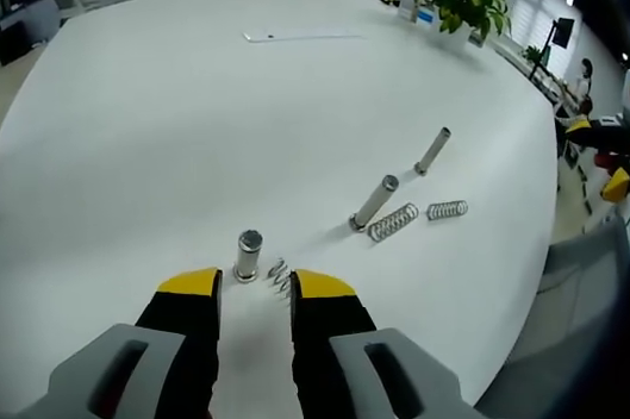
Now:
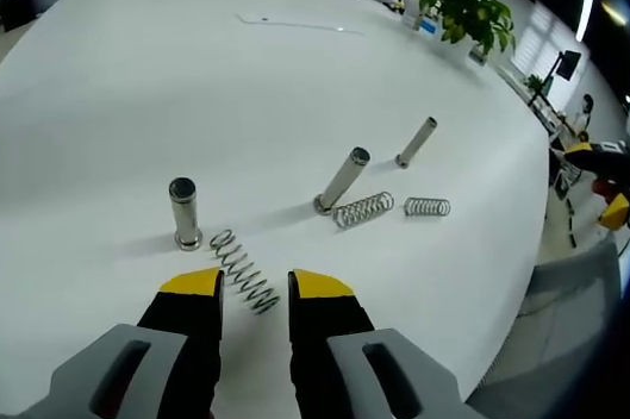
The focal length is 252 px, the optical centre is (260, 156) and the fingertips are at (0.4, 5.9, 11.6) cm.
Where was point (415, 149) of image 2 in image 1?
[432, 157]
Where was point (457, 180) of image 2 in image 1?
[472, 177]
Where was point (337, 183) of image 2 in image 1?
[370, 206]
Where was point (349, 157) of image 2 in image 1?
[381, 185]
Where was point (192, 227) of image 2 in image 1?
[252, 266]
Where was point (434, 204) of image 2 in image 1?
[452, 206]
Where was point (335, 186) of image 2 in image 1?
[368, 207]
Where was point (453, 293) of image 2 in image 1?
[474, 285]
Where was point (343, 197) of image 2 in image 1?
[376, 215]
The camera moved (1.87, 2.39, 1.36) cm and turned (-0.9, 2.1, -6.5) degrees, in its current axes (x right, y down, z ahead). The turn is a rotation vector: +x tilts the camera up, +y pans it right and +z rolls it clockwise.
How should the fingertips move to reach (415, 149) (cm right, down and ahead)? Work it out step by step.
In image 1: (432, 157)
Lens distortion: too large to triangulate
Depth by eye ≈ 20.8 cm
Right of the camera ≈ 14.7 cm
Down from the camera ≈ -0.7 cm
Offset = (right, down, depth) − fingertips = (14.7, -0.7, 20.8) − (0.4, 5.9, 11.6) = (14.3, -6.6, 9.2) cm
Between the fingers? no
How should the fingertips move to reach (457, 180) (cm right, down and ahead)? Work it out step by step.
In image 1: (472, 177)
Lens distortion: too large to triangulate
Depth by eye ≈ 23.3 cm
Right of the camera ≈ 23.6 cm
Down from the camera ≈ 2.9 cm
Offset = (right, down, depth) − fingertips = (23.6, 2.9, 23.3) − (0.4, 5.9, 11.6) = (23.2, -3.0, 11.7) cm
Between the fingers? no
